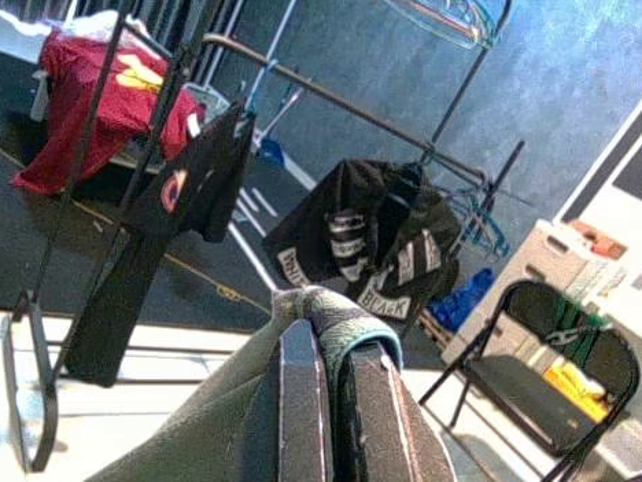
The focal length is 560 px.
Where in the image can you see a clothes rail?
(388, 127)

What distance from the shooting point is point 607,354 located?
3.780ft

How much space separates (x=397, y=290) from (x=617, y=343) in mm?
447

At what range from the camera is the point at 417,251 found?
1098 millimetres

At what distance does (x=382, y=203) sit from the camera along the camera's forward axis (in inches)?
45.04

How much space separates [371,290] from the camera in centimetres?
115.1

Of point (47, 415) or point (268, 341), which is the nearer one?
point (268, 341)

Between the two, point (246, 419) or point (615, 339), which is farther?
point (615, 339)

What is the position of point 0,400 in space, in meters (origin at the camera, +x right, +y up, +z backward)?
(-0.668, -0.332, -1.103)

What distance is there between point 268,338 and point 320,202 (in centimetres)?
108.5

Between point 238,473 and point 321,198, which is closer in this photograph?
point 238,473

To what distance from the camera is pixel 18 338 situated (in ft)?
4.173

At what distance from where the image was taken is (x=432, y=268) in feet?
3.692

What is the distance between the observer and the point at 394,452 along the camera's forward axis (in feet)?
0.236

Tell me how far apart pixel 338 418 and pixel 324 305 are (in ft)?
0.098

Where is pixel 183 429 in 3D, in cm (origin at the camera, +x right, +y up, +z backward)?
(-2.7, -3.7, -10.8)

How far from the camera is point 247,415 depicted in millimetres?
80
